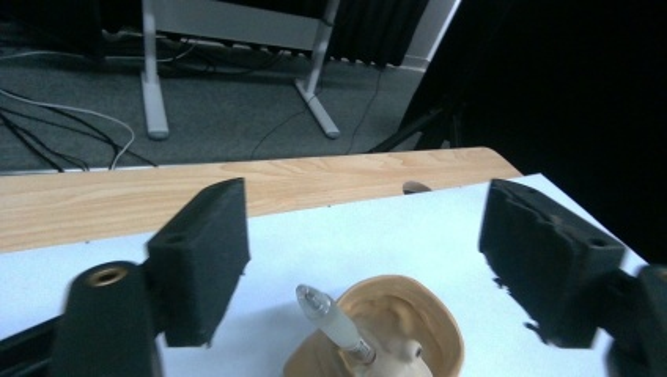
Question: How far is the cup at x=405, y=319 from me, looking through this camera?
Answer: The cup at x=405, y=319 sits about 21.2 centimeters away.

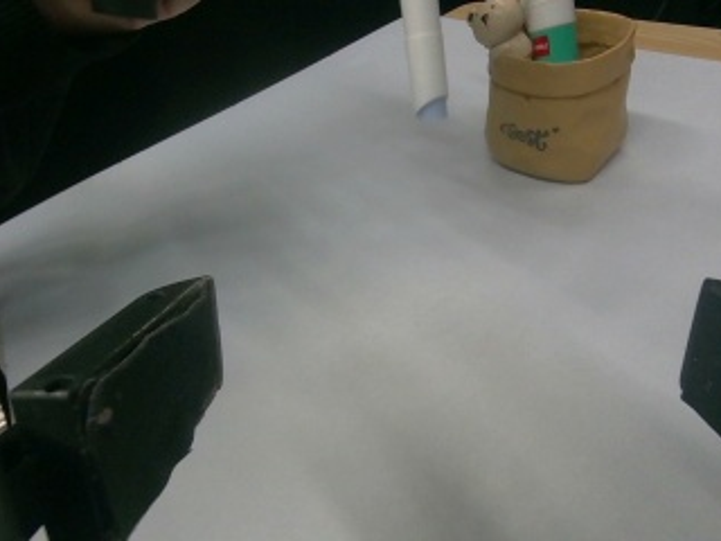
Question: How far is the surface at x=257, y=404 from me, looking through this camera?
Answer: The surface at x=257, y=404 sits about 23.7 centimeters away.

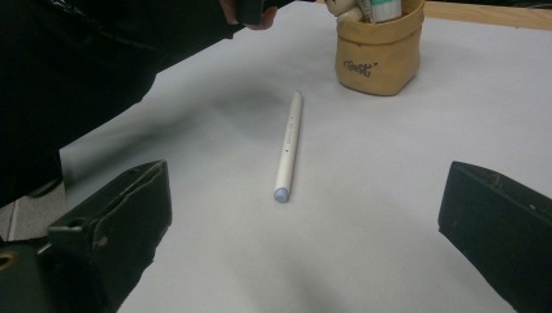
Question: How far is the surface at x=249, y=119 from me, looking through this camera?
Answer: The surface at x=249, y=119 sits about 32.3 centimeters away.

